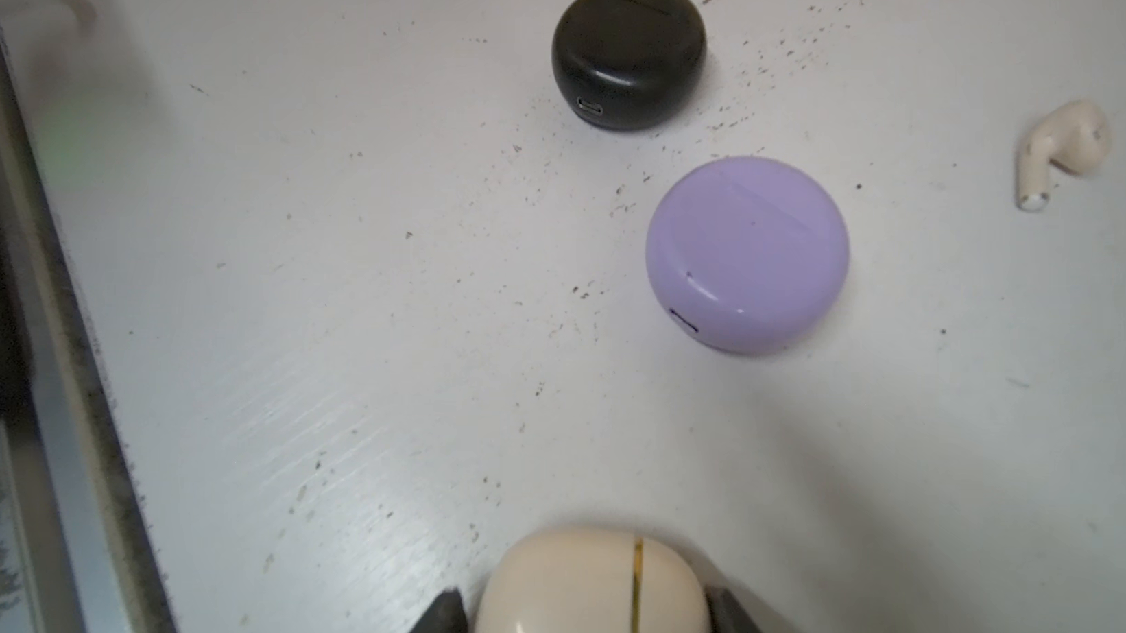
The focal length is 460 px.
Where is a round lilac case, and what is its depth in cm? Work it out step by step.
Location: (746, 231)
Edges: (668, 312), (825, 191)
Size in pixels = sqrt((825 - 668)^2 + (312 - 191)^2) = 198 px
Real size: about 4.7 cm
Distance = focal length * real size / size in pixels = 460 * 4.7 / 198 = 10.9 cm
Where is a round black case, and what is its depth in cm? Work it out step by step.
Location: (631, 39)
Edges: (552, 54), (704, 54)
Size in pixels = 704 - 552 = 152 px
Real size: about 4.7 cm
Distance = focal length * real size / size in pixels = 460 * 4.7 / 152 = 14.2 cm
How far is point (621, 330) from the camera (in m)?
0.12
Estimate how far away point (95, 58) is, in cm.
18.9
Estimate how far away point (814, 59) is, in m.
0.16
